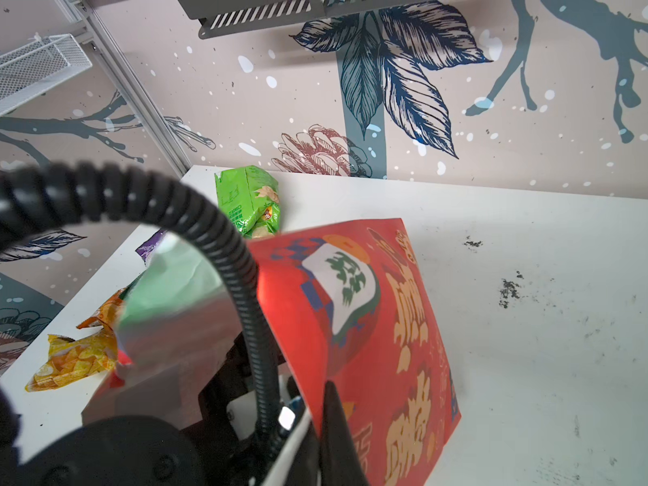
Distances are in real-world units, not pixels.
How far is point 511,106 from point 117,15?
0.80 meters

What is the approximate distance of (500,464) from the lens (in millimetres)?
304

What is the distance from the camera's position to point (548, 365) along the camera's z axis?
0.35m

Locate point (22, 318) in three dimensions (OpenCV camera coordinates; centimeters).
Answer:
(-65.1, 15.3, 57.8)

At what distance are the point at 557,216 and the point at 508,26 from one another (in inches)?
11.55

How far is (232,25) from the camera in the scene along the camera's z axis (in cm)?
36.2

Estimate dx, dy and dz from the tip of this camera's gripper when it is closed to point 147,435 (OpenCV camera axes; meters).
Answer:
(-0.059, 0.014, 0.000)

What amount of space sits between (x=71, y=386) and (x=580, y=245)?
0.86m

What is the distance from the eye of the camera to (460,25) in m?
0.40

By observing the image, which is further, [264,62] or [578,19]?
[264,62]

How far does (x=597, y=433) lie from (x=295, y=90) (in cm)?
66.4

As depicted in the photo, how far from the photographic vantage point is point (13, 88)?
483mm

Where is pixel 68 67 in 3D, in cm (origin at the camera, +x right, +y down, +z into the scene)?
(-51.5, -33.1, 53.3)

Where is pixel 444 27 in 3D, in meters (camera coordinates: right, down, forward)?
(0.180, -0.304, 0.409)

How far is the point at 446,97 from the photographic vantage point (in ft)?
1.56

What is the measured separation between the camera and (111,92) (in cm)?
66.0

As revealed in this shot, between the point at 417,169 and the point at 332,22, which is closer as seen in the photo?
the point at 332,22

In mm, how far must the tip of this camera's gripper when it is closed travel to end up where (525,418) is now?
357

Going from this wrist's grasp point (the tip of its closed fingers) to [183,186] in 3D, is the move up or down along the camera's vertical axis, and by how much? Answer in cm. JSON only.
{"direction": "up", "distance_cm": 6.1}

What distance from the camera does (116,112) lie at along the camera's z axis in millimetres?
678

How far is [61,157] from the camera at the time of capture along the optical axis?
23.48 inches

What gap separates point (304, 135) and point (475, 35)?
1.179 ft

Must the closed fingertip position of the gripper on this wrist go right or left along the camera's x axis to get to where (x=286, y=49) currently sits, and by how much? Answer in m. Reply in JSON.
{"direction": "left", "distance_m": 0.069}

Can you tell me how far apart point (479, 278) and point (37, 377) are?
677mm

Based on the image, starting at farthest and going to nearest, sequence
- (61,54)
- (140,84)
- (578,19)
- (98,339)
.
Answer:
(140,84) > (61,54) > (98,339) > (578,19)

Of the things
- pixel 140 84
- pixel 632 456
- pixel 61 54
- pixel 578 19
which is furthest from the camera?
pixel 140 84

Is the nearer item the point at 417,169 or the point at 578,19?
the point at 578,19
